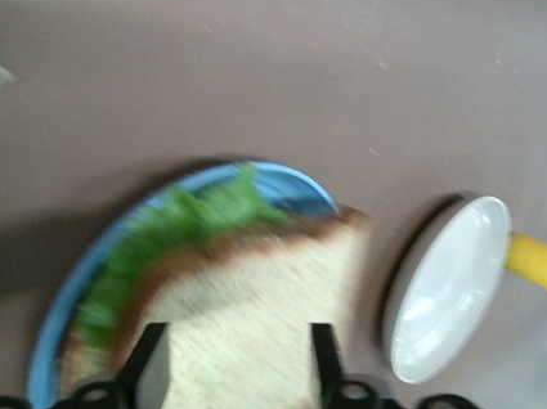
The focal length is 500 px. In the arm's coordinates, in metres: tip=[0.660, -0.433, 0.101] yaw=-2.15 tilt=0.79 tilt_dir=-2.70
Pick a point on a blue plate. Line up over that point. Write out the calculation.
Blue plate: pixel (285, 187)
Spot straight below the gripper: (125, 242)
Gap right in the picture ≈ 0.106 m
Gap up in the picture ≈ -0.020 m, ignoring height (the point only appears above the landing spot because of the viewpoint)
Picture right, in the arm's axes = (cos(yaw), sin(yaw)) = (cos(-2.15), sin(-2.15)) = (-0.547, -0.837)
Picture up, in the arm's axes = (-sin(yaw), cos(yaw)) = (0.837, -0.547)
Move = gap right × picture right + gap up × picture up = 0.106 × (-0.547, -0.837) + (-0.020) × (0.837, -0.547) = (-0.075, -0.078) m
New position = tip + move = (0.660, -0.433) + (-0.075, -0.078) = (0.585, -0.511) m
Distance to move = √((-0.075)² + (-0.078)²) = 0.108 m
Lined up already (within 0.02 m)? 0.108 ≥ 0.02, so no
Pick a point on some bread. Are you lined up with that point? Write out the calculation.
Bread: pixel (238, 304)
Spot straight below the gripper: (125, 242)
Gap right in the picture ≈ 0.034 m
Gap up in the picture ≈ -0.033 m
Picture right, in the arm's axes = (cos(yaw), sin(yaw)) = (cos(-2.15), sin(-2.15)) = (-0.547, -0.837)
Picture up, in the arm's axes = (-sin(yaw), cos(yaw)) = (0.837, -0.547)
Move = gap right × picture right + gap up × picture up = 0.034 × (-0.547, -0.837) + (-0.033) × (0.837, -0.547) = (-0.046, -0.010) m
New position = tip + move = (0.660, -0.433) + (-0.046, -0.010) = (0.614, -0.443) m
Distance to move = √((-0.046)² + (-0.010)²) = 0.047 m
Lined up (within 0.02 m)? 0.047 ≥ 0.02, so no
